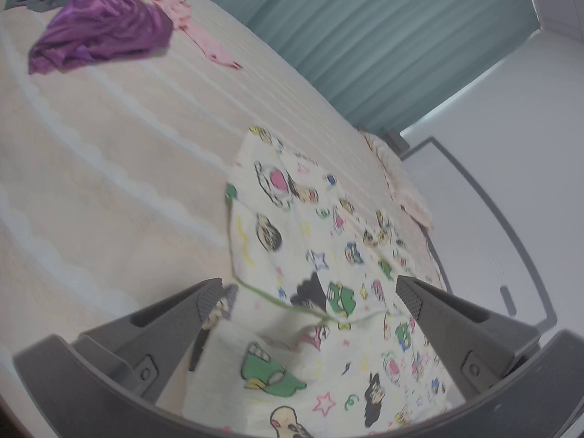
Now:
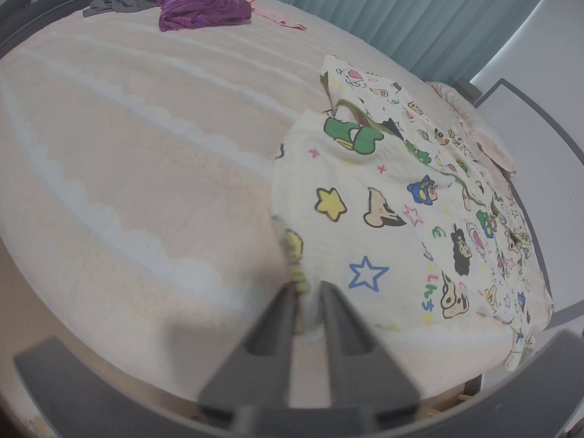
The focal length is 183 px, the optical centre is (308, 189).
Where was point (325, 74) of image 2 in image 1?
[232, 189]
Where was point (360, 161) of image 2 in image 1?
[264, 405]
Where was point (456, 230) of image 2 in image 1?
[372, 379]
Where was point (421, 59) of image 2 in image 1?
[360, 105]
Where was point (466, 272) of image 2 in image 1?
[376, 418]
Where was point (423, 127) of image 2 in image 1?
[352, 233]
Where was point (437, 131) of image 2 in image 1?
[367, 233]
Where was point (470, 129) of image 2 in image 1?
[396, 190]
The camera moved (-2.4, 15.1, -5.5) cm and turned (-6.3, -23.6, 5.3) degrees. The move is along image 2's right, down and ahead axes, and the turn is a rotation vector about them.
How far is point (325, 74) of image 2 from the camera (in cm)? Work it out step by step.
Match in image 1: (232, 189)
Lens distortion: too large to triangulate
Depth by eye ≈ 24.0 cm
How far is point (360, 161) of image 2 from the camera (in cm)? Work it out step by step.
Match in image 1: (264, 405)
Lens distortion: too large to triangulate
Depth by eye ≈ 14.1 cm
